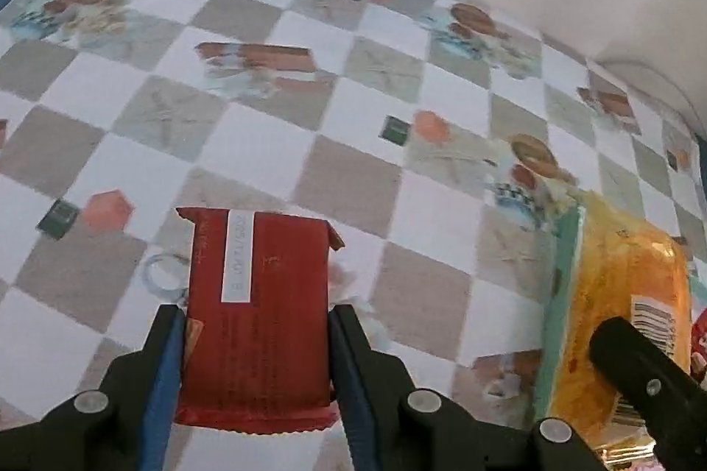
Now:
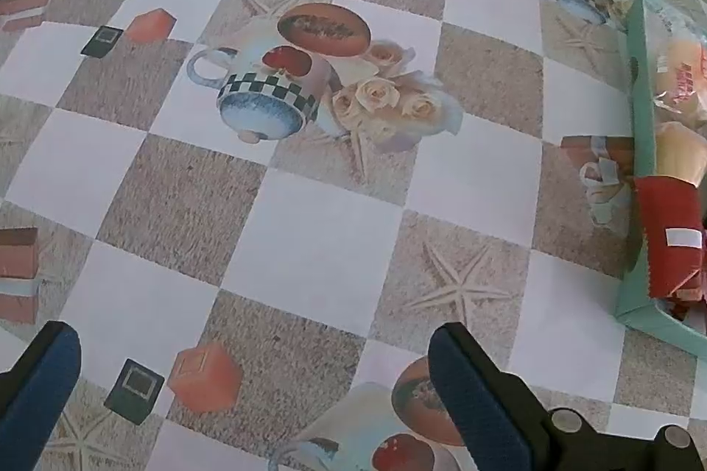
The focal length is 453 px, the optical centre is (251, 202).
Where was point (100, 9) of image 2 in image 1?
[57, 175]
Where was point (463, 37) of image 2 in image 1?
[403, 258]
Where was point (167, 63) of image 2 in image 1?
[123, 262]
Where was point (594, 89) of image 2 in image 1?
[514, 305]
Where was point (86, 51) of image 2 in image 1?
[42, 227]
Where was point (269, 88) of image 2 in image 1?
hidden
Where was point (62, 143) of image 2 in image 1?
[21, 328]
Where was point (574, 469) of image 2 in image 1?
on the gripper
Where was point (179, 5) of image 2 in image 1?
[137, 190]
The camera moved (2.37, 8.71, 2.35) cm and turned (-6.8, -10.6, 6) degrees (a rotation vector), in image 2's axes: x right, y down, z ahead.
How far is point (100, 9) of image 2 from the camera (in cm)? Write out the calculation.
Same point in image 1: (57, 175)
Lens distortion: too large to triangulate
Depth ≈ 27.1 cm
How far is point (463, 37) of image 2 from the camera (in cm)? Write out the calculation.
Same point in image 1: (403, 258)
Lens distortion: too large to triangulate
Depth ≈ 22.9 cm
